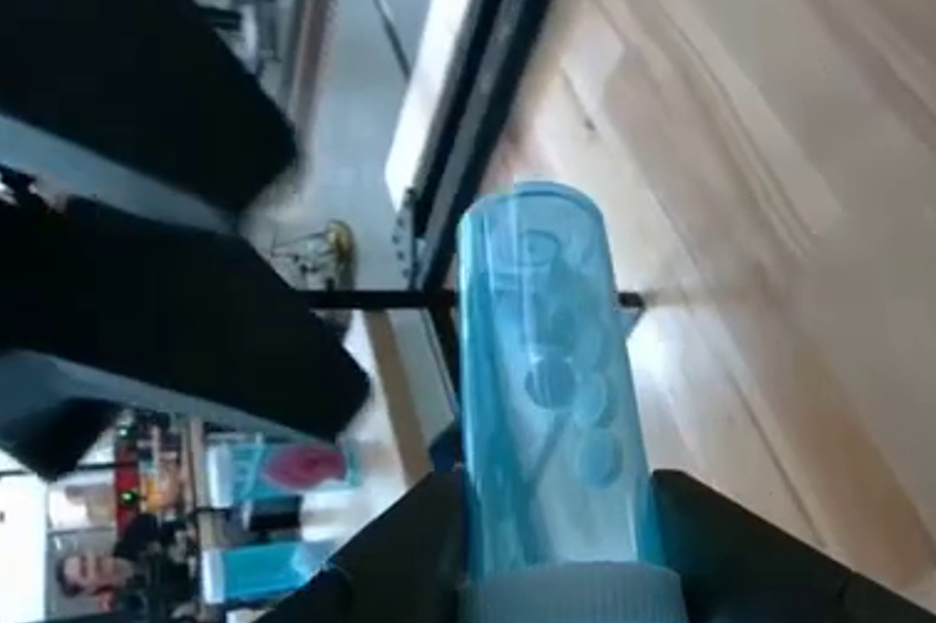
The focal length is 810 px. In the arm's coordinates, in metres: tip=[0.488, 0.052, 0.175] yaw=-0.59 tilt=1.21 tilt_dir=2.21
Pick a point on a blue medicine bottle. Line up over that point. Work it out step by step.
Blue medicine bottle: at (549, 425)
Going straight down, the gripper lands: right of the picture
Offset right in the picture ≈ 0.010 m (measured in the arm's xy plane; from this camera angle, the point appears left of the landing spot)
Offset up in the picture ≈ 0.013 m
Picture right, in the arm's axes = (cos(yaw), sin(yaw)) = (cos(-0.59), sin(-0.59)) = (0.831, -0.556)
Picture up, in the arm's axes = (-sin(yaw), cos(yaw)) = (0.556, 0.831)
Move = offset right * picture right + offset up * picture up = 0.010 * (0.831, -0.556) + 0.013 * (0.556, 0.831) = (0.016, 0.005) m
New position = tip + move = (0.488, 0.052) + (0.016, 0.005) = (0.504, 0.057) m
Distance to move = sqrt(0.016^2 + 0.005^2) = 0.017 m
Lined up already (within 0.02 m)? 0.017 < 0.02, so yes
